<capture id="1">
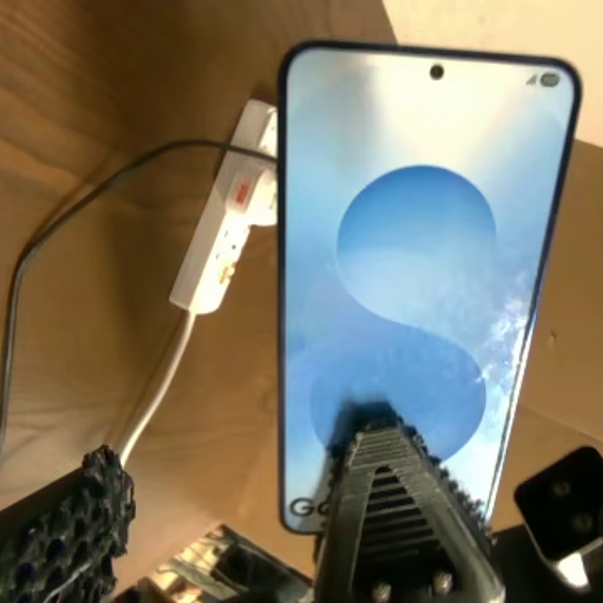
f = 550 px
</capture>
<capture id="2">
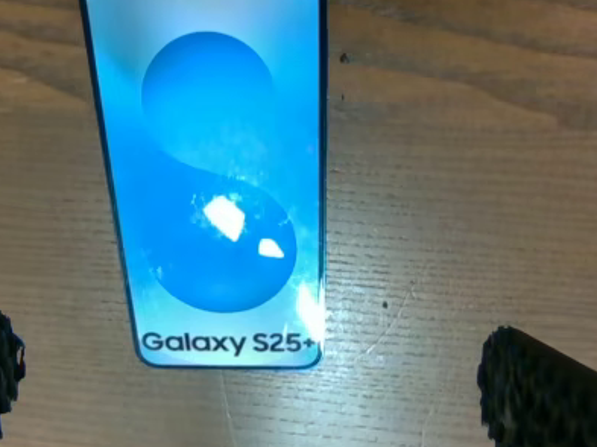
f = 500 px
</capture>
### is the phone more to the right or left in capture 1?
right

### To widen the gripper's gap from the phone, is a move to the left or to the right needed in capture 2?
right

